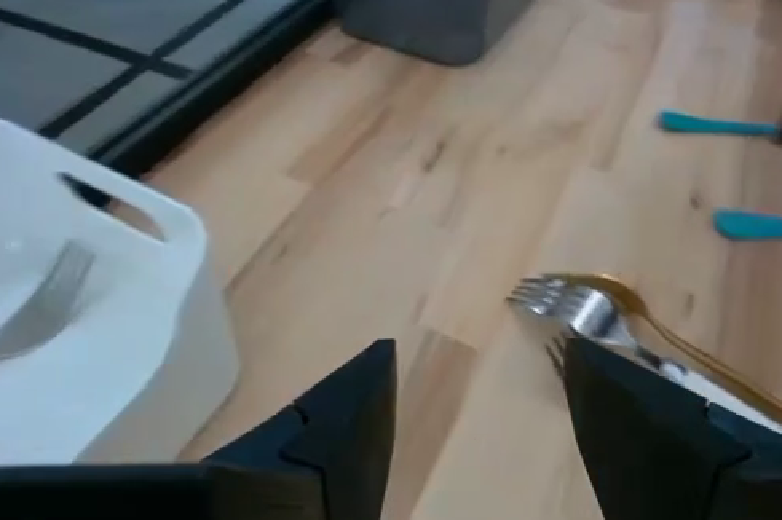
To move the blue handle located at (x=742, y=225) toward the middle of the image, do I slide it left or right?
Left.
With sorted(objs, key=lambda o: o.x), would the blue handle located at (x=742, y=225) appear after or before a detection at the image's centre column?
After.
